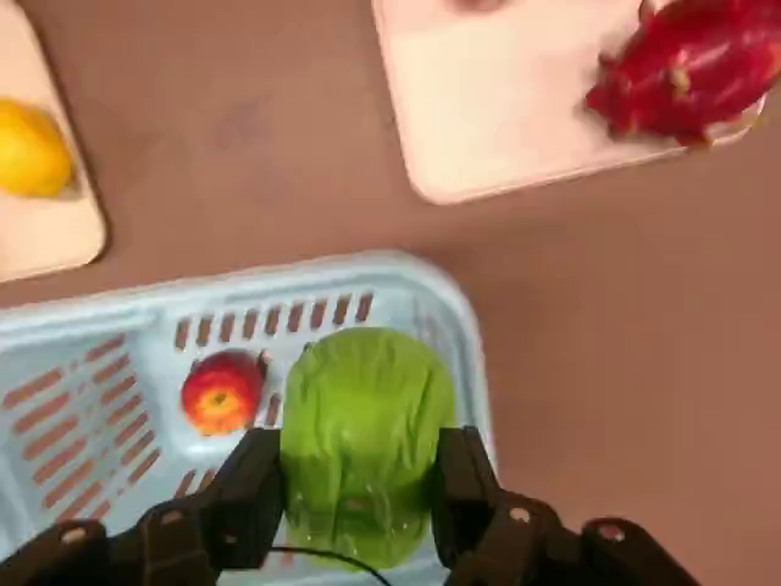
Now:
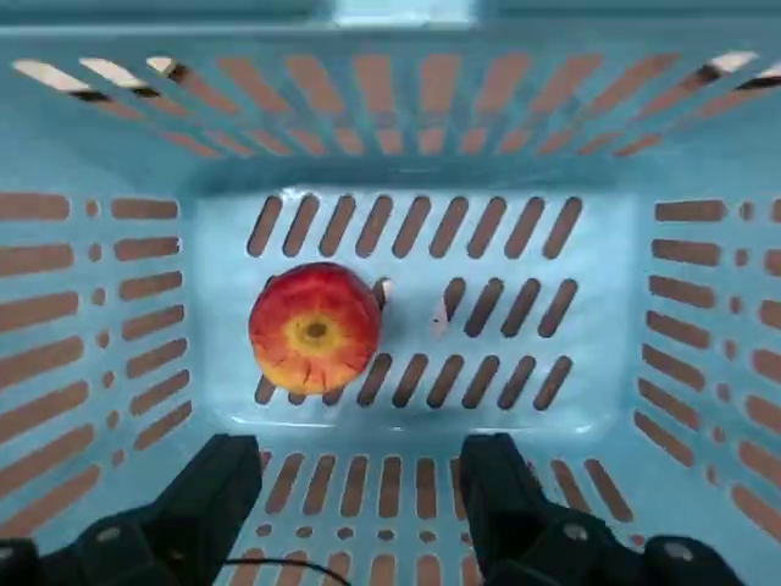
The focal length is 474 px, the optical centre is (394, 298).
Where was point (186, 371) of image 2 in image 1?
[151, 430]
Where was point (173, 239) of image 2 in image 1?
[126, 355]
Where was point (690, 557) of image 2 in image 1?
on the gripper
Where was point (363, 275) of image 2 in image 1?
[249, 351]
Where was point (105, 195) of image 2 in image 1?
[80, 354]
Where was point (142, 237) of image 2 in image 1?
[106, 365]
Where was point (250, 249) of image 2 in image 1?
[176, 347]
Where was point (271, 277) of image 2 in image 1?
[193, 363]
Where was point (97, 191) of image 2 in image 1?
[75, 355]
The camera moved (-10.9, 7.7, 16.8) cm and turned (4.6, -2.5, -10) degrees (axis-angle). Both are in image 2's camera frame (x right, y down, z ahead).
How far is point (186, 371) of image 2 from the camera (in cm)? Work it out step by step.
Match in image 1: (151, 430)
Lens distortion: small
Without the rotation = (151, 430) rotated by (-4.6, 2.5, 10) degrees = (149, 425)
Parallax in y = 425 - 371 = 54 px
Pixels from centre = 425 - 298 = 127 px
Depth = (focal length · move down - pixels from centre · move ahead) / parallax = (474 · 7.7 - 127 · 16.8) / 54 = (3649.8 - 2133.6) / 54 = 1516.2 / 54 = 28.1 cm
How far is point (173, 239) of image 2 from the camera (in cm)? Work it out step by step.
Match in image 1: (126, 355)
Lens distortion: small
Without the rotation = (126, 355) rotated by (-4.6, 2.5, 10) degrees = (141, 347)
Parallax in y = 347 - 239 = 108 px
Pixels from centre = 347 - 298 = 49 px
Depth = (focal length · move down - pixels from centre · move ahead) / parallax = (474 · 7.7 - 49 · 16.8) / 108 = (3649.8 - 823.2) / 108 = 2826.6 / 108 = 26.2 cm
